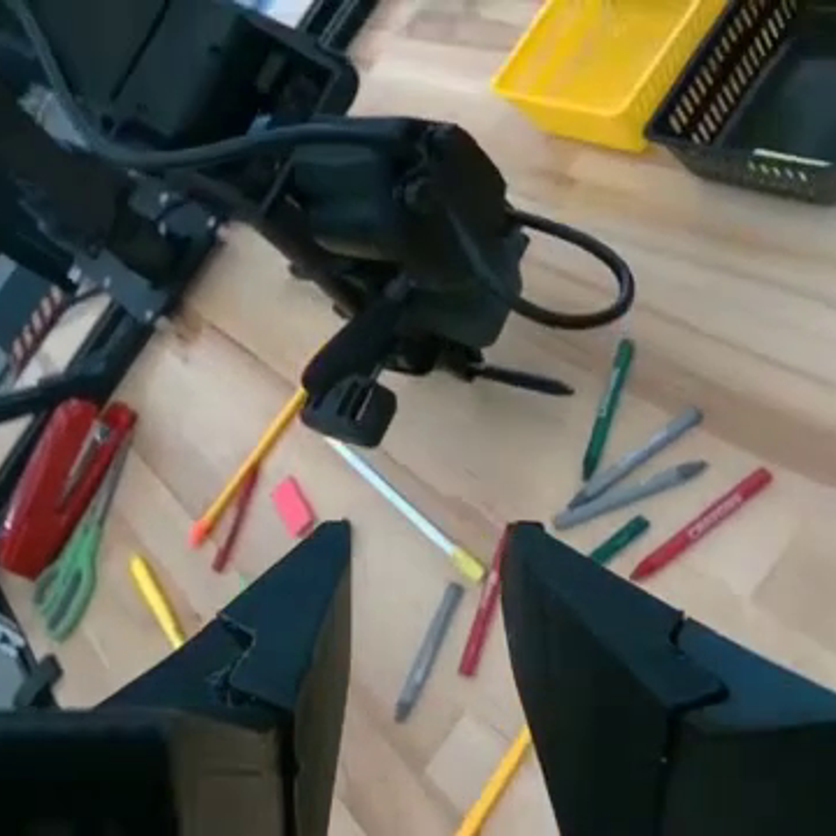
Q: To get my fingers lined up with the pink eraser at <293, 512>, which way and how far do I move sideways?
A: left 62 millimetres
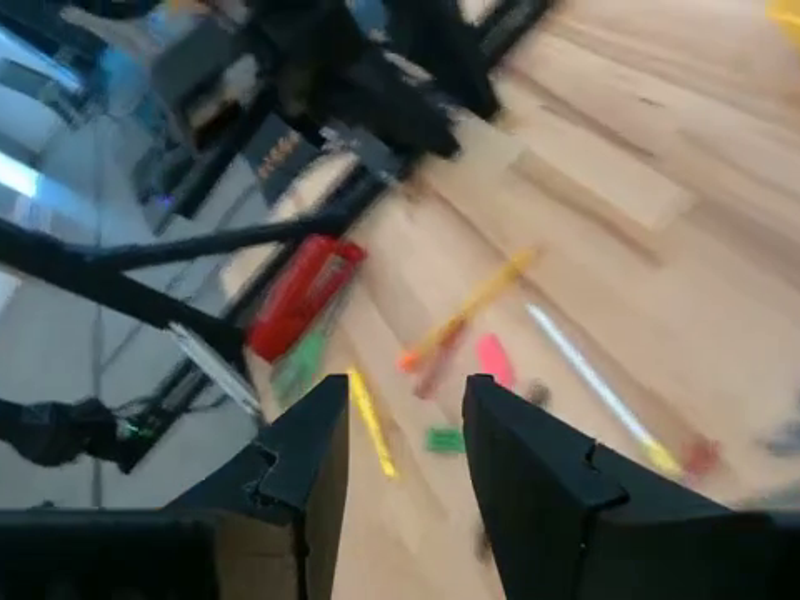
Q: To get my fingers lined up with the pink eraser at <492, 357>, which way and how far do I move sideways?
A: right 106 millimetres
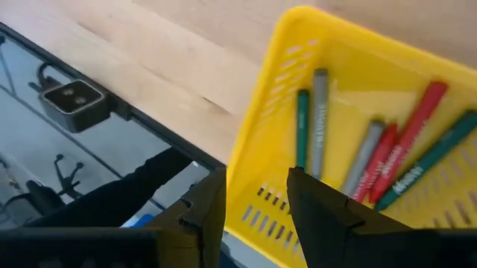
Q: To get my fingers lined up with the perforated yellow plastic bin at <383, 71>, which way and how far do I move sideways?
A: right 69 millimetres
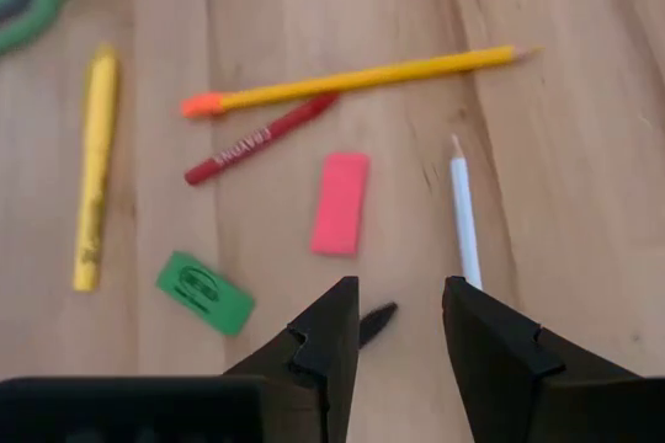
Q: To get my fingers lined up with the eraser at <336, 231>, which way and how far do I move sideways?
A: left 25 millimetres
